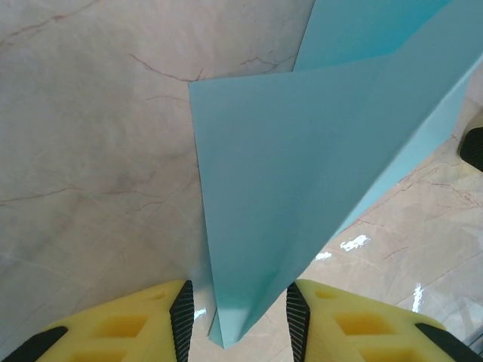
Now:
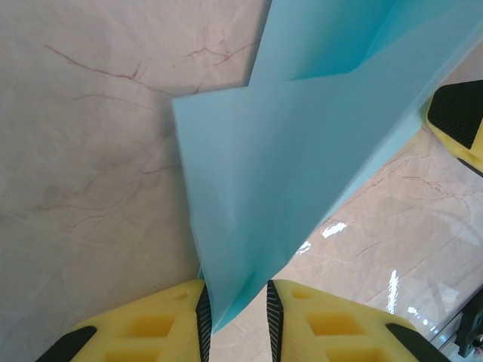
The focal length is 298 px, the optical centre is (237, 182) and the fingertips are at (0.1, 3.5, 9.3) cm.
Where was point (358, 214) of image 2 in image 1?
[386, 218]
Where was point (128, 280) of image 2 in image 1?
[178, 262]
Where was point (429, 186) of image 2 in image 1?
[459, 195]
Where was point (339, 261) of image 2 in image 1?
[367, 262]
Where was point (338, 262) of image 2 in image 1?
[366, 263]
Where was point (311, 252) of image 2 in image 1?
[340, 251]
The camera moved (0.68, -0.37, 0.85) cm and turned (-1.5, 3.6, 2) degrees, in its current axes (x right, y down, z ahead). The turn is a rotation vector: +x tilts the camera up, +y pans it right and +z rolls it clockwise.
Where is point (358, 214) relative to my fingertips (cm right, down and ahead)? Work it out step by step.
Same point in image 1: (386, 218)
Lens distortion: small, but the parallax is too slight for a reliable depth
Depth ≈ 12.9 cm
Right of the camera = (x - centre x) × depth / focal length = (358 - 237) × 12.9 / 298 = 5.2 cm
Down from the camera = (y - centre y) × depth / focal length = (214 - 182) × 12.9 / 298 = 1.4 cm
Offset = (right, down, depth) - fingertips = (5.2, 1.4, 12.9) - (0.1, 3.5, 9.3) = (5.1, -2.1, 3.6) cm
Is that point where the fingertips would close? no
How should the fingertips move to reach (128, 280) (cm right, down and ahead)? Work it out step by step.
Same point in image 1: (178, 262)
Lens distortion: small
Corrected for the turn = (178, 262) rotated by (1.5, -3.6, -2) degrees = (161, 257)
Parallax in x = 161 - 128 = 33 px
Pixels from centre = 161 - 237 = -76 px
Depth = (focal length × move right - pixels from centre × move ahead) / parallax = (298 × 0.68 - (-76) × 0.85) / 33 = (202.64 - (-64.6)) / 33 = 267.24 / 33 = 8.1 cm
Right of the camera = (x - centre x) × depth / focal length = (128 - 237) × 8.1 / 298 = -3.0 cm
Down from the camera = (y - centre y) × depth / focal length = (280 - 182) × 8.1 / 298 = 2.7 cm
Offset = (right, down, depth) - fingertips = (-3.0, 2.7, 8.1) - (0.1, 3.5, 9.3) = (-3.1, -0.8, -1.2) cm
Is that point where the fingertips would close? maybe
